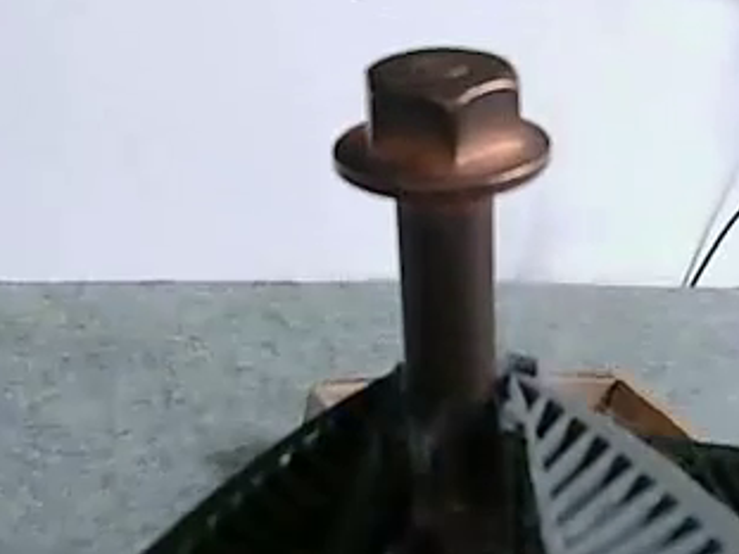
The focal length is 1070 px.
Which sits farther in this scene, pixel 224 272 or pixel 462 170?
pixel 224 272

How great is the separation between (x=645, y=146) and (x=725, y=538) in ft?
1.911

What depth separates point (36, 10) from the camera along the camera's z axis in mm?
443

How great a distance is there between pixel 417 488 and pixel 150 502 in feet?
0.846

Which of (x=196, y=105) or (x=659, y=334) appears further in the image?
(x=659, y=334)

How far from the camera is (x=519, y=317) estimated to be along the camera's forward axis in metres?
0.598

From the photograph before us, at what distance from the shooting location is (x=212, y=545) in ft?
0.338

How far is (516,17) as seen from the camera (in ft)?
1.844

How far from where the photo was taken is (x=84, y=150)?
0.479 m

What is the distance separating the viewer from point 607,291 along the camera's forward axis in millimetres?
679

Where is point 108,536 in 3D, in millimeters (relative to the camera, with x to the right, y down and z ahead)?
(-80, 80, 347)

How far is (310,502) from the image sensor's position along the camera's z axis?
0.360 ft

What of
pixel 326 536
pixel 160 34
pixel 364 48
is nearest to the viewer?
pixel 326 536

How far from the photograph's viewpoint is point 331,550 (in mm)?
103

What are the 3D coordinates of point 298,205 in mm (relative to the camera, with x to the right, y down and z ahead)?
(-36, -36, 548)

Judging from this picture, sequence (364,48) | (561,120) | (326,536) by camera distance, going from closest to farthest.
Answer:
(326,536) → (364,48) → (561,120)

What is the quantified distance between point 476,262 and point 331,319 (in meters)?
0.419

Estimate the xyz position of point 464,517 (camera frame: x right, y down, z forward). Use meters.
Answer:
(0.011, 0.028, 0.125)

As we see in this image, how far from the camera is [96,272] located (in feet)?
1.668

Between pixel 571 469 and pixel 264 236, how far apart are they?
446 millimetres

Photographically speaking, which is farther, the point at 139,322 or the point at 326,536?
the point at 139,322

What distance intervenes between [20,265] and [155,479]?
0.153 m

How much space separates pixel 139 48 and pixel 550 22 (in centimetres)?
22.5
